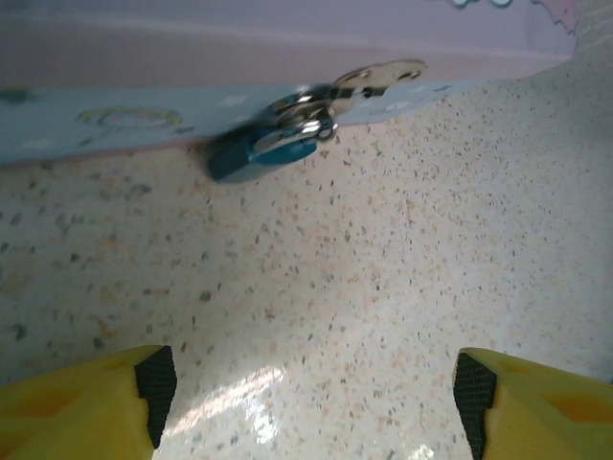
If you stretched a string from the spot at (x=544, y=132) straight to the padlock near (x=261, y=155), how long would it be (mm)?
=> About 267 mm, straight-line.
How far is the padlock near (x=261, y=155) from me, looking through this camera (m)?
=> Approximately 0.099 m.
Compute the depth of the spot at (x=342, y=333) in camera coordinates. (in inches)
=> Maybe 5.8 in.
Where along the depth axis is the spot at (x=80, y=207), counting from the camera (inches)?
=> The spot at (x=80, y=207) sits about 3.8 in away.
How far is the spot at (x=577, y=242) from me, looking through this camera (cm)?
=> Somewhere near 30.3 cm.
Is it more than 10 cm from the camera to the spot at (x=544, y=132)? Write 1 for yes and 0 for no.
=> 1
